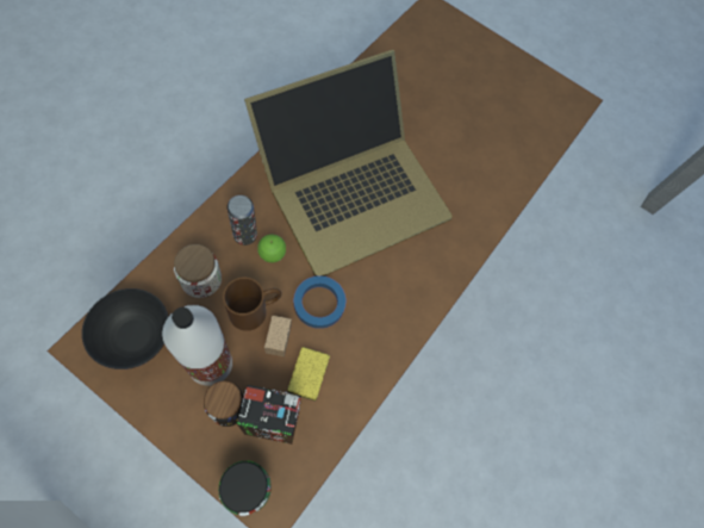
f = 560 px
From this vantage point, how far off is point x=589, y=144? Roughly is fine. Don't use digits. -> Eight feet.
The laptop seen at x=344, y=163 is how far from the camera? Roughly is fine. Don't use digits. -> Four feet.
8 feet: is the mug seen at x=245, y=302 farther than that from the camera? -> No.
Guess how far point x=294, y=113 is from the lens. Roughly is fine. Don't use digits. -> Four feet.
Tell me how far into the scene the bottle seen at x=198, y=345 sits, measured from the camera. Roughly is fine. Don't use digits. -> Three feet.
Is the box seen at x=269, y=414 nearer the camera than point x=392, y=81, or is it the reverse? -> The box seen at x=269, y=414.
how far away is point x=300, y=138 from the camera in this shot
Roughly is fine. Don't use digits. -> Four feet.
